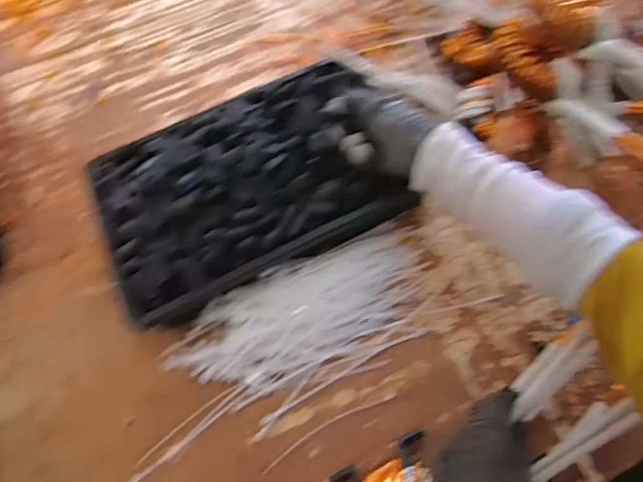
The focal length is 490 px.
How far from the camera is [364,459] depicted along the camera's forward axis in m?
0.482

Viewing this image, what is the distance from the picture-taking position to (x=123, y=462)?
0.523 metres

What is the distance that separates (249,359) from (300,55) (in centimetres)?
46.8

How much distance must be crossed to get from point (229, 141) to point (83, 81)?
35.9cm

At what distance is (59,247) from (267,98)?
0.315 m

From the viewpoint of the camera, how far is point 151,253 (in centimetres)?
56.3

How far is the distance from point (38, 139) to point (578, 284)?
29.39 inches

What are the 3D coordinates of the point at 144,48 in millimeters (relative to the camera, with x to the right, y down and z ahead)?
(-278, -307, 826)

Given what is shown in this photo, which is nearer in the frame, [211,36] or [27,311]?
[27,311]

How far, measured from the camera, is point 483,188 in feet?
1.358

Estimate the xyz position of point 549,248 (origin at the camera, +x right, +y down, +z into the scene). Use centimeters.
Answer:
(17.9, 0.6, 36.8)

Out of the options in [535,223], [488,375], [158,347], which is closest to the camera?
[535,223]

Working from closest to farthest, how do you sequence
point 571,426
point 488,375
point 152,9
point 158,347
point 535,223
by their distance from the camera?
point 535,223, point 571,426, point 488,375, point 158,347, point 152,9

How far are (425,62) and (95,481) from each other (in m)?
0.647

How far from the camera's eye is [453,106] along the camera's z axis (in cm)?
63.0

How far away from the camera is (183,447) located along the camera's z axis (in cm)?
52.3

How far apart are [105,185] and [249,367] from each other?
0.272 metres

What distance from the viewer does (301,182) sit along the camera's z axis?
563mm

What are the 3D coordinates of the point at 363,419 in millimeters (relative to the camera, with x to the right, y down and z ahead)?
(43, 179, 496)

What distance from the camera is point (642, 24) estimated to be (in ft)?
1.913

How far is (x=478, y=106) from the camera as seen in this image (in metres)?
0.611

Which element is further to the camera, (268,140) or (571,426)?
(268,140)

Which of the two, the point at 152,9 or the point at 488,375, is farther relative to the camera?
the point at 152,9
